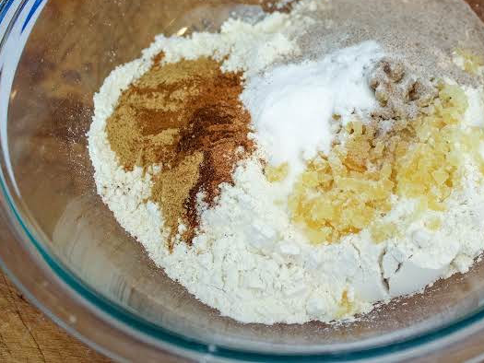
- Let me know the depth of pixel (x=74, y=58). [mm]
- 524 mm
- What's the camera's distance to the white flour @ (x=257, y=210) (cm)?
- 45.8 cm
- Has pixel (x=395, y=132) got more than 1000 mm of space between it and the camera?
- no
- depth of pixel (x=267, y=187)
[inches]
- 18.4 in
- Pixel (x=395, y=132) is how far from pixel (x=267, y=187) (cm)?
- 6.5 cm
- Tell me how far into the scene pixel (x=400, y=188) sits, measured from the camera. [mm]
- 464 mm
